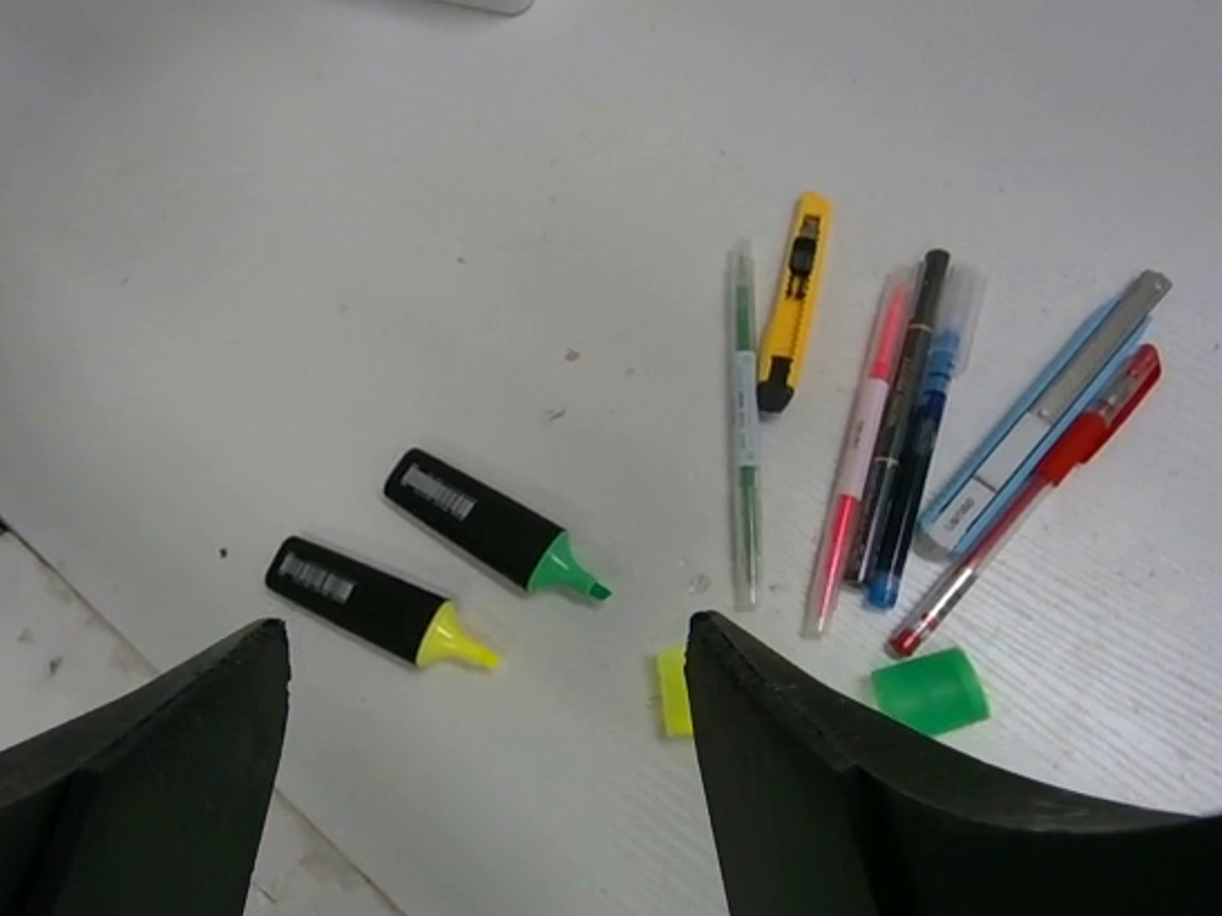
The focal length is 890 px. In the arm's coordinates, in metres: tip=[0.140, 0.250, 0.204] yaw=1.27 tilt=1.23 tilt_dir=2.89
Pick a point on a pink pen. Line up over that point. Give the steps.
Pink pen: pixel (888, 329)
Going straight down, the gripper lands at: (589, 747)
Gap right in the picture: about 0.123 m
Gap up in the picture: about 0.152 m
Picture right, in the arm's axes = (cos(yaw), sin(yaw)) = (cos(1.27), sin(1.27)) = (0.296, 0.955)
Picture up, in the arm's axes = (-sin(yaw), cos(yaw)) = (-0.955, 0.296)
Move = gap right * picture right + gap up * picture up = 0.123 * (0.296, 0.955) + 0.152 * (-0.955, 0.296) = (-0.109, 0.162) m
Goal = tip + move = (0.140, 0.250) + (-0.109, 0.162) = (0.031, 0.412) m
Length of the move = sqrt((-0.109)^2 + 0.162^2) = 0.195 m
Already lined up (within 0.02 m)? 0.195 >= 0.02, so no
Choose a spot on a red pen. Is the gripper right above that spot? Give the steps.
Red pen: pixel (1091, 430)
Going straight down, the gripper lands at: (589, 747)
Gap right in the picture: about 0.187 m
Gap up in the picture: about 0.104 m
Picture right, in the arm's axes = (cos(yaw), sin(yaw)) = (cos(1.27), sin(1.27)) = (0.296, 0.955)
Picture up, in the arm's axes = (-sin(yaw), cos(yaw)) = (-0.955, 0.296)
Move = gap right * picture right + gap up * picture up = 0.187 * (0.296, 0.955) + 0.104 * (-0.955, 0.296) = (-0.044, 0.209) m
Goal = tip + move = (0.140, 0.250) + (-0.044, 0.209) = (0.096, 0.459) m
Length of the move = sqrt((-0.044)^2 + 0.209^2) = 0.214 m
Lined up (within 0.02 m)? 0.214 >= 0.02, so no
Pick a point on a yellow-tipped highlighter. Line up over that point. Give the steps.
Yellow-tipped highlighter: pixel (367, 602)
Going straight down, the gripper lands at: (589, 747)
Gap right in the picture: about -0.081 m
Gap up in the picture: about 0.055 m
Picture right, in the arm's axes = (cos(yaw), sin(yaw)) = (cos(1.27), sin(1.27)) = (0.296, 0.955)
Picture up, in the arm's axes = (-sin(yaw), cos(yaw)) = (-0.955, 0.296)
Move = gap right * picture right + gap up * picture up = -0.081 * (0.296, 0.955) + 0.055 * (-0.955, 0.296) = (-0.077, -0.061) m
Goal = tip + move = (0.140, 0.250) + (-0.077, -0.061) = (0.063, 0.189) m
Length of the move = sqrt((-0.077)^2 + (-0.061)^2) = 0.098 m
Already lined up (within 0.02 m)? 0.098 >= 0.02, so no
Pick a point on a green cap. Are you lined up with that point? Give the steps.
Green cap: pixel (932, 693)
Going straight down, the gripper lands at: (589, 747)
Gap right in the picture: about 0.117 m
Gap up in the picture: about 0.012 m
Picture right, in the arm's axes = (cos(yaw), sin(yaw)) = (cos(1.27), sin(1.27)) = (0.296, 0.955)
Picture up, in the arm's axes = (-sin(yaw), cos(yaw)) = (-0.955, 0.296)
Move = gap right * picture right + gap up * picture up = 0.117 * (0.296, 0.955) + 0.012 * (-0.955, 0.296) = (0.023, 0.115) m
Goal = tip + move = (0.140, 0.250) + (0.023, 0.115) = (0.163, 0.365) m
Length of the move = sqrt(0.023^2 + 0.115^2) = 0.117 m
Lined up (within 0.02 m)? 0.117 >= 0.02, so no
